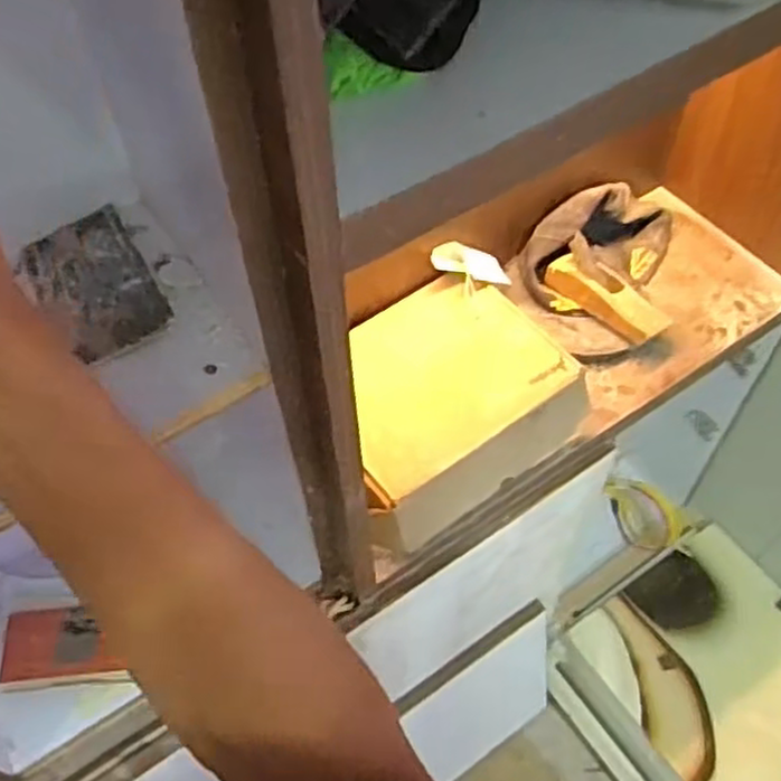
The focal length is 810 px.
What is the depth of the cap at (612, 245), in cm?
100.6
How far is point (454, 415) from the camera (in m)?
0.87
